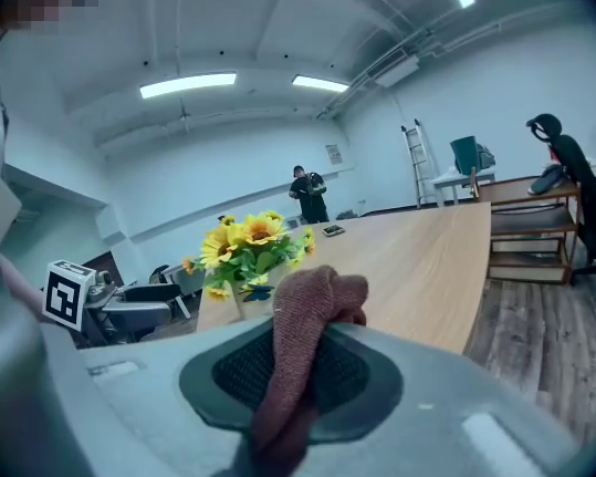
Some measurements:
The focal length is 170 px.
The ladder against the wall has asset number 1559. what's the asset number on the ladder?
The ladder's asset number is 1559.
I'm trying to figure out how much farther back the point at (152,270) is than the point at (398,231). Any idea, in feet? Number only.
6.5
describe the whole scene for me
A wide-angle view of a room with pale walls, strip lights on the ceiling and a wood-look floor. A light wooden table with yellow artificial-looking flowers on it sits in front of the camera, and a reddish-brown piece of fabric is in the foreground. Someone in dark clothes stands beyond the table, with a ladder against the wall and a shelf unit off to the right.
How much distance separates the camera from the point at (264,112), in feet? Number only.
10.3
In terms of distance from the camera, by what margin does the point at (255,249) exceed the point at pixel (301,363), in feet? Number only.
0.5
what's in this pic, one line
A fisheye shot of a room with a wooden table, yellow flowers, a reddish-brown fabric item up close and a person in dark clothes in the background.
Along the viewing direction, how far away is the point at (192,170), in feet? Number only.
8.9
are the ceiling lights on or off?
The ceiling lights are on.
